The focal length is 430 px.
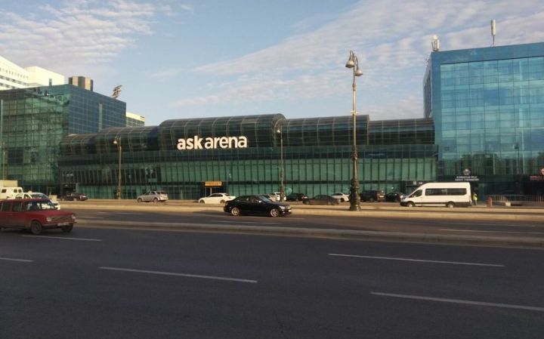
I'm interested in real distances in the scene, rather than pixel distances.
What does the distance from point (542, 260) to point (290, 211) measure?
1684cm

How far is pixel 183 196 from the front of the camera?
77375 millimetres

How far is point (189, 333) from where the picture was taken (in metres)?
5.43

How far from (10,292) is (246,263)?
190 inches

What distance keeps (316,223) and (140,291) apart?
600 inches

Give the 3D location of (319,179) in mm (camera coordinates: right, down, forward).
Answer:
(8093, 1657, 73188)

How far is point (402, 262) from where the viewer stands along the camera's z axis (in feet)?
33.9

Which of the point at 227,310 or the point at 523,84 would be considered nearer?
the point at 227,310

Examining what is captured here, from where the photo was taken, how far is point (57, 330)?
5539 mm

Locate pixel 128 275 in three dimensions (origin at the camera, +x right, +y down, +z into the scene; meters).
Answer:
(-2.96, 2.17, 8.91)

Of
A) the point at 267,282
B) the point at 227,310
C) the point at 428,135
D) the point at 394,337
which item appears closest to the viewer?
the point at 394,337

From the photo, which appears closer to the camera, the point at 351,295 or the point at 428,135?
the point at 351,295

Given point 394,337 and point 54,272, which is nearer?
point 394,337

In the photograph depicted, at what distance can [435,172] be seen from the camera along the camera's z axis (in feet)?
233

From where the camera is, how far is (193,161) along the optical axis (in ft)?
257

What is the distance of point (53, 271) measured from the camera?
9.35 meters

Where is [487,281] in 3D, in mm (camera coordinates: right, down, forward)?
(4148, 2165, 8344)

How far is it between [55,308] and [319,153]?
68791 millimetres

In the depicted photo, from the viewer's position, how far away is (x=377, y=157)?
236 feet

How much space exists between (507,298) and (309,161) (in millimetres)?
67099

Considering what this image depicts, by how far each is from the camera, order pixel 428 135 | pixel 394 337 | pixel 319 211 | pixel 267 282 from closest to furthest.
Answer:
pixel 394 337 < pixel 267 282 < pixel 319 211 < pixel 428 135

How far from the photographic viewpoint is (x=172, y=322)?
5832mm

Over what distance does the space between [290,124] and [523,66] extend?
4391cm
